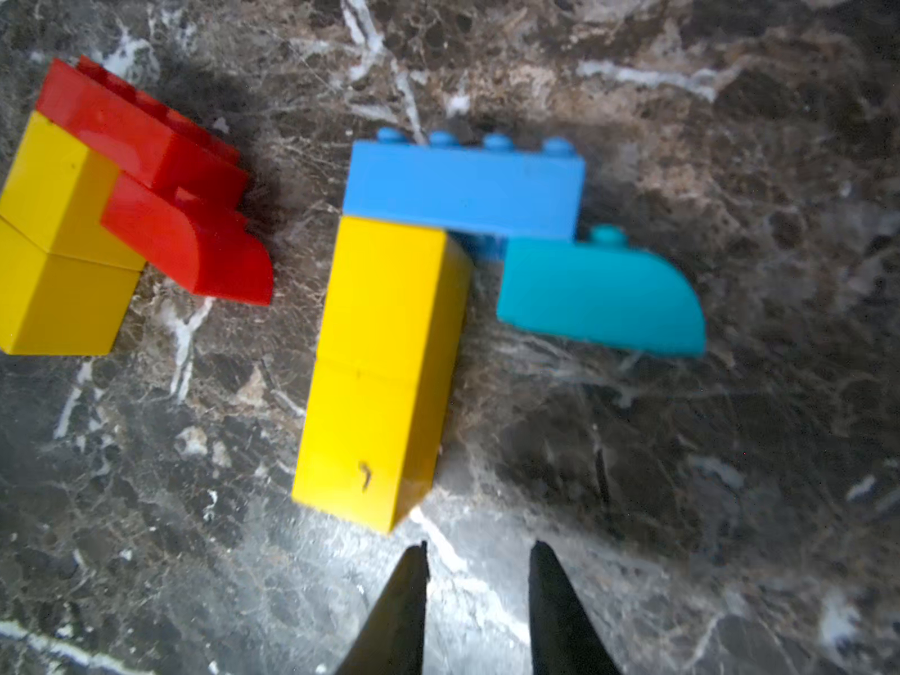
Which side should I shove the blue lego brick at (606, 293) from, left or right, so it slides out of the frame across the more distant side edge?

right

Moving rightward in the image from the blue lego brick at (606, 293), is the gripper heading toward or away from the small yellow plastic brick at (58, 186)?

away from

